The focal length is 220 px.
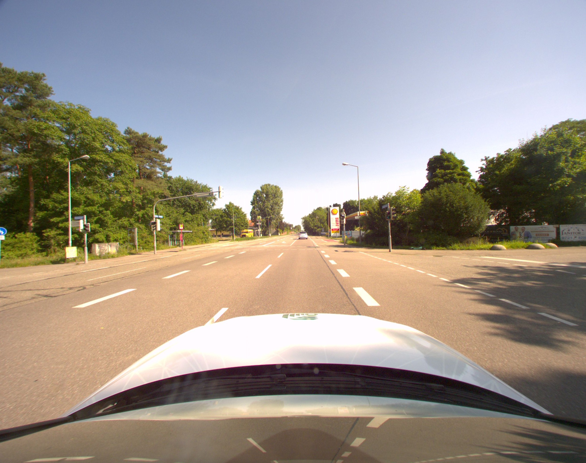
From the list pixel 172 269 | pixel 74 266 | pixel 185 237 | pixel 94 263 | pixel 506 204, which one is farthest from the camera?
pixel 185 237

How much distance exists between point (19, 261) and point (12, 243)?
14.5ft

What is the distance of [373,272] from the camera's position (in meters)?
7.70

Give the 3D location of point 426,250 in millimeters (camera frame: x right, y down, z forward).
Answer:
(9773, 1484, 16516)

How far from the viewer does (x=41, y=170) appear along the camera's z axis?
2440cm

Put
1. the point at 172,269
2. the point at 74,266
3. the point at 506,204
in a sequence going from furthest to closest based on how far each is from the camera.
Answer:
the point at 506,204
the point at 74,266
the point at 172,269

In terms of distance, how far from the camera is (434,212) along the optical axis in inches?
694

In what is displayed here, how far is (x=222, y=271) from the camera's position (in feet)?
28.8

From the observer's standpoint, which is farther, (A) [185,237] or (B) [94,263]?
(A) [185,237]

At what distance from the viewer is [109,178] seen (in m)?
23.2

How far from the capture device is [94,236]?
21.7 m

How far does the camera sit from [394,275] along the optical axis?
730cm

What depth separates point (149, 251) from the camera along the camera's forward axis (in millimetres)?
25731

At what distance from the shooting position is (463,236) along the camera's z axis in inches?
673

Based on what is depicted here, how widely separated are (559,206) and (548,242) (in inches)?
217

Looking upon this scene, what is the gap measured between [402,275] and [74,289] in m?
10.2

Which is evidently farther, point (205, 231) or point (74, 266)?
point (205, 231)

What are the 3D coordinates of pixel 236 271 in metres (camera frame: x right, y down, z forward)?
(-2.41, 1.61, 8.65)

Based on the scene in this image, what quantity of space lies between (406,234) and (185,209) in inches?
1609

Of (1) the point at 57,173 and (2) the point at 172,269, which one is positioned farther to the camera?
(1) the point at 57,173

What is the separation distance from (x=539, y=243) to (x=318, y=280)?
18.5 metres

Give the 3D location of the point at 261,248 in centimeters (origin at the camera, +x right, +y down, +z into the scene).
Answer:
(-344, 171, 2090)

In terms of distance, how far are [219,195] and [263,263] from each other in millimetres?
13562
